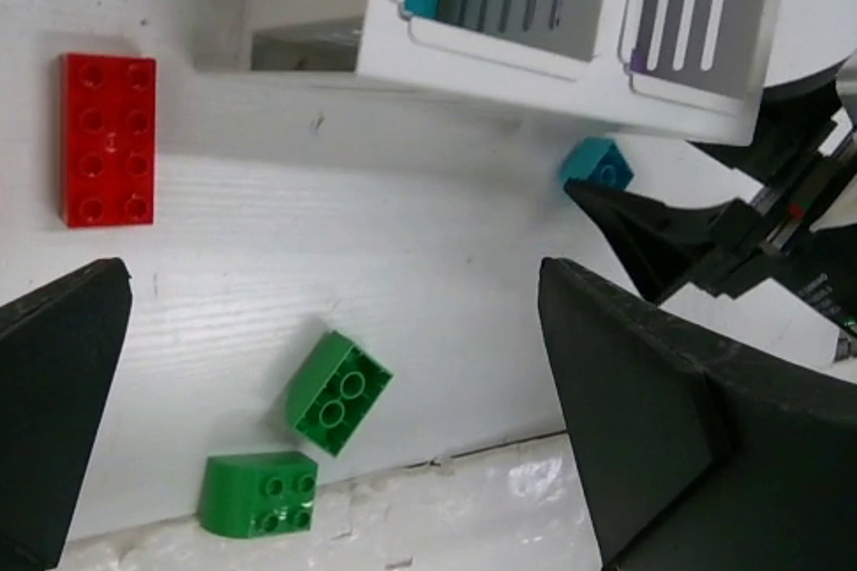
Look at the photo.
> left or right of the jaws: the green brick @ (258, 496)
In this image, the green brick @ (258, 496) sits on the gripper's left.
> Along the line the hand is pointing, how far ahead of the fingertips does the green brick @ (258, 496) lie in millimeters?
In the gripper's forward direction, the gap from the tips to the green brick @ (258, 496) measures 8 mm.
